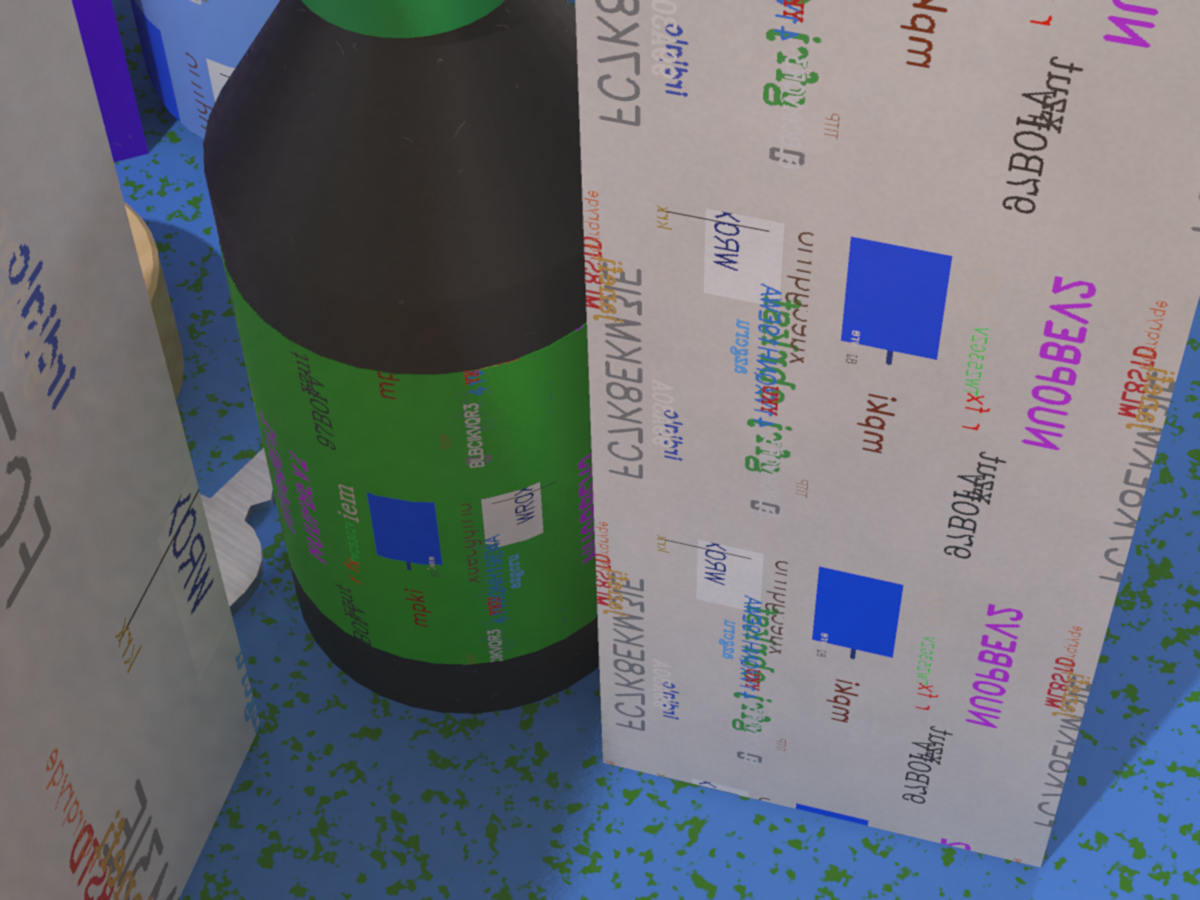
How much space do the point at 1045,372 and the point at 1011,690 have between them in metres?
0.068

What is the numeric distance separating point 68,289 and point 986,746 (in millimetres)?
147

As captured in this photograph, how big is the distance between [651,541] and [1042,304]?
0.253 feet

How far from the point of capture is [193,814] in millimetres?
354

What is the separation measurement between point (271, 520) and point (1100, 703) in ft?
0.465

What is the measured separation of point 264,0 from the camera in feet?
1.348

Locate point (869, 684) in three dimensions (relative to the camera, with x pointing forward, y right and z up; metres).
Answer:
(0.331, 0.038, -0.033)

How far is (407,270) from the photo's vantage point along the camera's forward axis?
0.970 feet

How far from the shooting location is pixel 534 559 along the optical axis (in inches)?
13.66

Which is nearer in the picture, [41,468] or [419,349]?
[41,468]

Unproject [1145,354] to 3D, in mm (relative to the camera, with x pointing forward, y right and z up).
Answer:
(262, 61, 11)

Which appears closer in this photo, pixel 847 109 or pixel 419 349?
pixel 847 109

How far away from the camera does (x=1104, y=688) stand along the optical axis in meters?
0.377

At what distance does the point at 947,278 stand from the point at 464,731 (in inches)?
5.65

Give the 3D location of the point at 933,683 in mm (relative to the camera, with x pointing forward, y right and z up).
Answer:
(326, 46, -33)

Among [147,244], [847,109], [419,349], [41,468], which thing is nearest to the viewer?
[847,109]

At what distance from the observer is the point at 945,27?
23.3 cm

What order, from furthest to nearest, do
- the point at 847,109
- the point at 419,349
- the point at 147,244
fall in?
the point at 147,244 → the point at 419,349 → the point at 847,109

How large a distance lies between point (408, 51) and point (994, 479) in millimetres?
89

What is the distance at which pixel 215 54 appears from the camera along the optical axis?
0.426 meters

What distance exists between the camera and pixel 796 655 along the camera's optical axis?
0.330 m

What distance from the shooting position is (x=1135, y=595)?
0.388 m

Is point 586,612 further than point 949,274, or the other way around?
point 586,612
